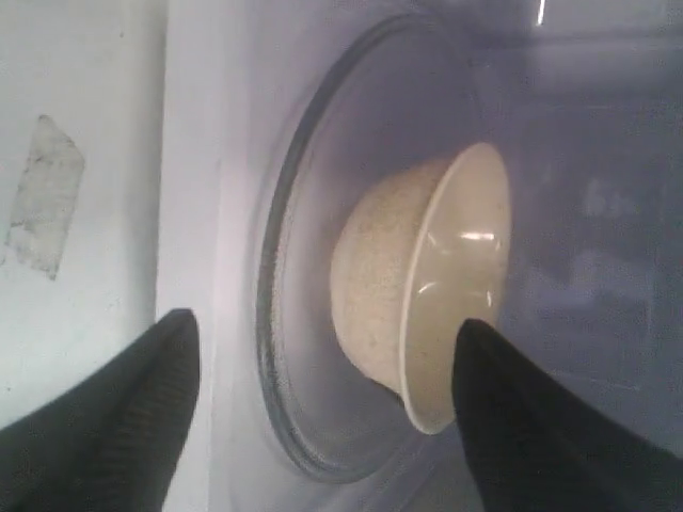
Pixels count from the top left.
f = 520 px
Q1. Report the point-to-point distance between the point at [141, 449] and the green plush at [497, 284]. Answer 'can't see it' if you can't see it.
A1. can't see it

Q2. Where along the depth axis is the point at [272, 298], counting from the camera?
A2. 20.2 cm

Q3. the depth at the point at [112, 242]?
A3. 18.1 cm

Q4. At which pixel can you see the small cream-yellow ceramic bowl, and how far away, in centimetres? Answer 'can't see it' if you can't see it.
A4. [427, 289], 25.9 cm

